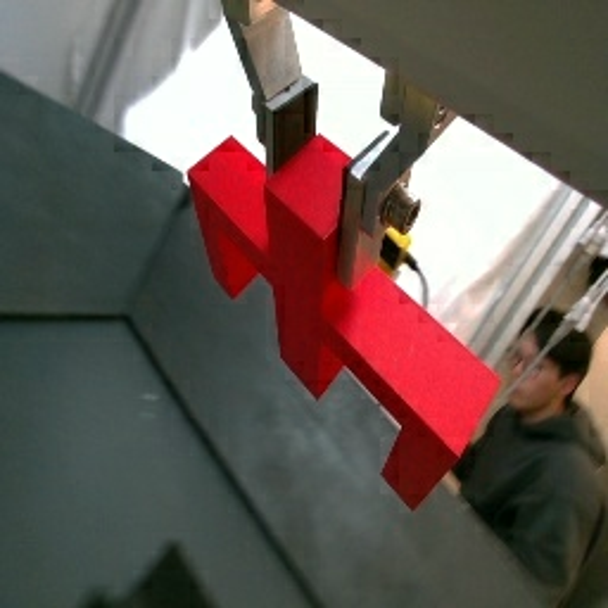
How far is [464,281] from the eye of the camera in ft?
1.930

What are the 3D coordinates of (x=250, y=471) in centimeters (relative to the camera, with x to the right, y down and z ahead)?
(-5.9, 15.9, 47.7)

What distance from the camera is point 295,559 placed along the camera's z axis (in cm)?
43.9

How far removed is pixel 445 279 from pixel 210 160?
496mm

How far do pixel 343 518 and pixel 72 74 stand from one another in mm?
956

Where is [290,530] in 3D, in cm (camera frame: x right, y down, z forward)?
(-0.7, 20.5, 45.1)

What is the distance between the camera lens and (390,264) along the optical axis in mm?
560

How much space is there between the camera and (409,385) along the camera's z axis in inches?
5.36

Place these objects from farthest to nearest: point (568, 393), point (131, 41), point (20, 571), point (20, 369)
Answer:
point (568, 393), point (131, 41), point (20, 369), point (20, 571)

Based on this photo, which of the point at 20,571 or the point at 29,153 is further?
the point at 29,153

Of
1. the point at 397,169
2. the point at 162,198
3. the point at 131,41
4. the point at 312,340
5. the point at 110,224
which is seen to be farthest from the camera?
the point at 131,41

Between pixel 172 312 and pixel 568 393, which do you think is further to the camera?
pixel 568 393

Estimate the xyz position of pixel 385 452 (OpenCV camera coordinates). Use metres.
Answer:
(0.121, 0.148, 0.503)

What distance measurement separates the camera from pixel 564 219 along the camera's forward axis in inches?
21.16

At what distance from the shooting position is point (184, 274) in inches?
23.39

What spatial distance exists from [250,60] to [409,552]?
18.30 inches

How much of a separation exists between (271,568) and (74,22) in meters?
0.957

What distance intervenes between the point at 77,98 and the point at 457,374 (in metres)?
1.035

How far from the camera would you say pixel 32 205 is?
0.427 meters

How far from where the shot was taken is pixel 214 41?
0.868m

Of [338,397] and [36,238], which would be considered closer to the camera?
[36,238]

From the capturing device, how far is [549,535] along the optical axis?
3.215 feet

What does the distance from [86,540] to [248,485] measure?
198mm
